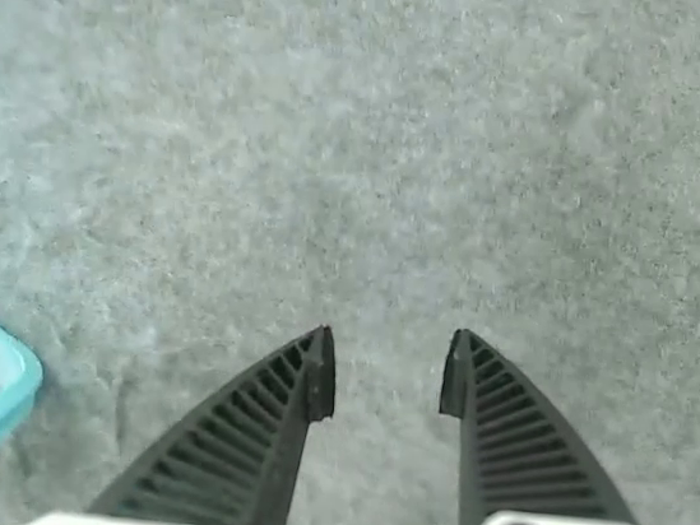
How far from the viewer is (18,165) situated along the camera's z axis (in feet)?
0.945

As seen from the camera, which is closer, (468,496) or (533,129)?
(468,496)

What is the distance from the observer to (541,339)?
0.290m

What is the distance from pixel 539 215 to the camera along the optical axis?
0.297m

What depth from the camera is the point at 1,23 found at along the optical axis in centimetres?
29.8

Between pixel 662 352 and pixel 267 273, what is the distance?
0.678ft

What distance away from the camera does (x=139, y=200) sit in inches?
11.37

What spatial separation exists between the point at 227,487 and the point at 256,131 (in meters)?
0.234

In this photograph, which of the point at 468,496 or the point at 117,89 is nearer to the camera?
the point at 468,496

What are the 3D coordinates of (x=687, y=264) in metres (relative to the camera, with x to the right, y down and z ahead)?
(0.179, 0.001, 0.298)

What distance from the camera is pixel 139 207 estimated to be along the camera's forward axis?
288 millimetres

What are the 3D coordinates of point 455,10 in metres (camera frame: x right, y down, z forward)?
(0.057, -0.136, 0.309)

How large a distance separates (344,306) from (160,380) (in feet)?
0.309

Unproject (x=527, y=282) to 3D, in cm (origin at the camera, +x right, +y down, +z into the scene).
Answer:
(9.1, 1.0, 29.3)

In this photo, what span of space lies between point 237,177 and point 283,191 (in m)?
0.024

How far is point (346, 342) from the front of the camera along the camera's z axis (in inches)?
11.23

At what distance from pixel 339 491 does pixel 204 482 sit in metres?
0.206

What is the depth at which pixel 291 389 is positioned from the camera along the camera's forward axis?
0.370ft

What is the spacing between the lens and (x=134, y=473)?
0.286ft

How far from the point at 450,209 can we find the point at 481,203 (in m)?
0.017
